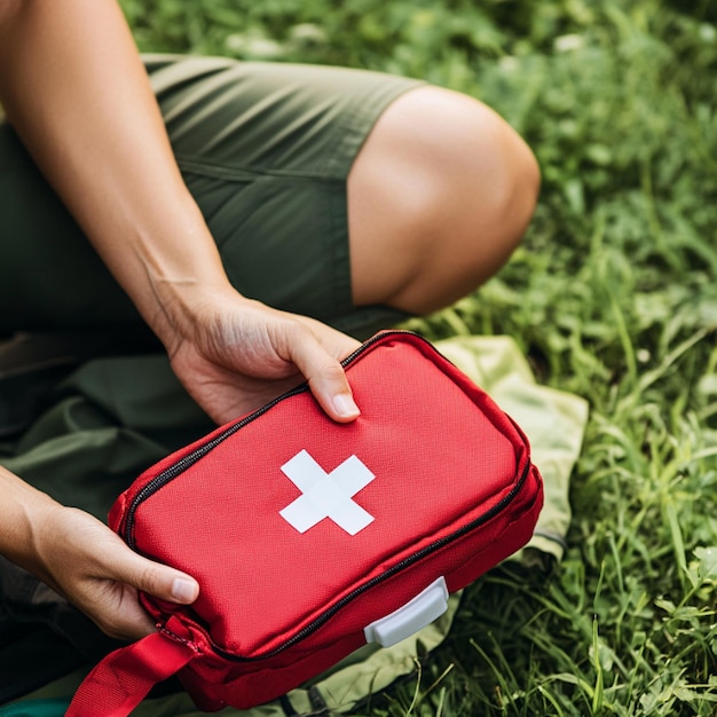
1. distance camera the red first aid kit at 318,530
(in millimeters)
Looks like 693 millimeters.
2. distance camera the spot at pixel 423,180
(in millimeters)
Looks like 847 millimeters.
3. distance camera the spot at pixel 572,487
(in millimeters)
Looks like 900 millimeters.
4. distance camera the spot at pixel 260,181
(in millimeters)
Looks like 845 millimeters.
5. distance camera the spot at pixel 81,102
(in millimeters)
Looks like 812 millimeters.
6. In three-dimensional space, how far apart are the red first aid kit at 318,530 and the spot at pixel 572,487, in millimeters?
~258 millimeters
